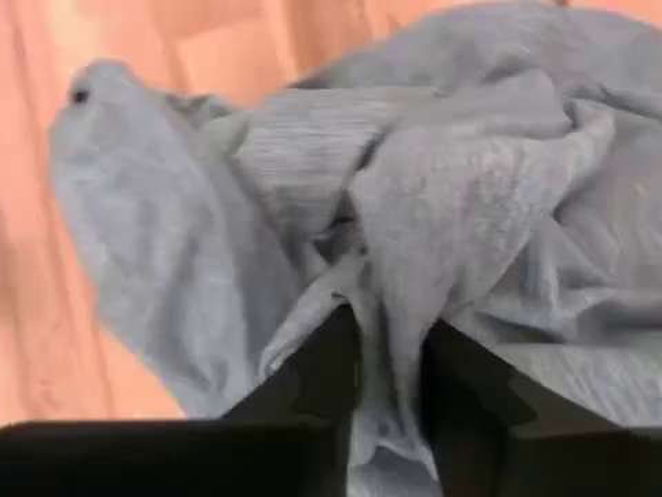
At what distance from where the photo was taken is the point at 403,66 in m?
0.181

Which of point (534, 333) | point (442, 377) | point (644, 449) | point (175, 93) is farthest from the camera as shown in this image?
point (175, 93)

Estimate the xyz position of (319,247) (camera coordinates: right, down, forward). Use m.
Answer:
(-0.004, 0.000, 0.145)

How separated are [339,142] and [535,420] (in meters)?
0.106

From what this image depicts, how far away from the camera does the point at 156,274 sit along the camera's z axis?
146 millimetres

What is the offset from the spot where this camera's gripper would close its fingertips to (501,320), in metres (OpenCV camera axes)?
(0.031, 0.000, 0.007)

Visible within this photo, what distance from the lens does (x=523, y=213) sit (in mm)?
113

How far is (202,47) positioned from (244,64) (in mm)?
22

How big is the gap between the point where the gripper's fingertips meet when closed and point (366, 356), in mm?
17

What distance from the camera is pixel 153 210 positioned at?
0.483ft

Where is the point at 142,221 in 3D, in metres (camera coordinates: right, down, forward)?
(-0.062, -0.009, 0.149)

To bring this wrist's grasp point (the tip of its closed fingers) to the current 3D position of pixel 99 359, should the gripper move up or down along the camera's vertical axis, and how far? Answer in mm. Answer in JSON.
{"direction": "down", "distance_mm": 33}

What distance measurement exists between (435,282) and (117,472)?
7.7 centimetres

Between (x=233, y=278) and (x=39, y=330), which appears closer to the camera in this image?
(x=233, y=278)

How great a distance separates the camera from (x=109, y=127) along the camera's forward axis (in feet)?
0.511

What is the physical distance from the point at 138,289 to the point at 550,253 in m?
0.127

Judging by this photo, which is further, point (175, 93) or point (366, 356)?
point (175, 93)

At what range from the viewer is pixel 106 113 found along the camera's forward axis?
15.7 cm

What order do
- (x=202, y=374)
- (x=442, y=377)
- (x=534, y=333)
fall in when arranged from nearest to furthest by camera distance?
1. (x=442, y=377)
2. (x=534, y=333)
3. (x=202, y=374)

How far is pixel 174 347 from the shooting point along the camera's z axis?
0.145 meters

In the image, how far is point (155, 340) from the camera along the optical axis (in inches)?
5.76

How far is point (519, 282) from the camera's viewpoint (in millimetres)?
119

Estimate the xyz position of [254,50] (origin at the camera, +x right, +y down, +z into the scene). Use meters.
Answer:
(-0.035, -0.091, 0.208)

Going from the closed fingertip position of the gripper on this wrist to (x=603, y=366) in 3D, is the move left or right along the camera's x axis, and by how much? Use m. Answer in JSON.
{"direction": "right", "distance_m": 0.058}

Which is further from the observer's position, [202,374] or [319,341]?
[202,374]

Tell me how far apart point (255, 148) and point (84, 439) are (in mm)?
125

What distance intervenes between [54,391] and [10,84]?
5.86 inches
